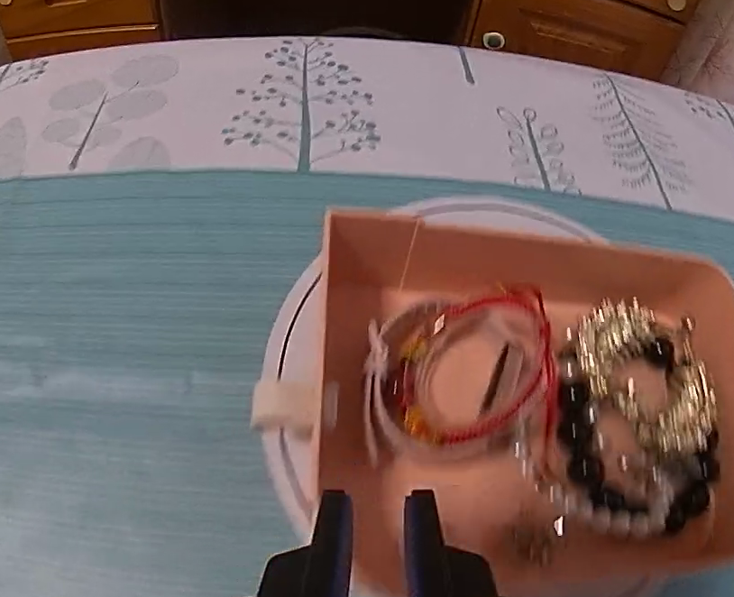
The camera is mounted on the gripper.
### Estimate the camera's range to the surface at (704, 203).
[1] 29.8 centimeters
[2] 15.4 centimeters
1

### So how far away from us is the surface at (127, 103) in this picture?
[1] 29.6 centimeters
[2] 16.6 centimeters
1

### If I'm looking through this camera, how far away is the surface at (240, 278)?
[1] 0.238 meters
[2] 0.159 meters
1

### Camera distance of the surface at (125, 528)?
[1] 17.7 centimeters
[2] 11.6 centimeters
1

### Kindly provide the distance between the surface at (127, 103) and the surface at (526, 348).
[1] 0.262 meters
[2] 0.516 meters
1

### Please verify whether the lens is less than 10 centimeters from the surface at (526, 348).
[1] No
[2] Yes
1

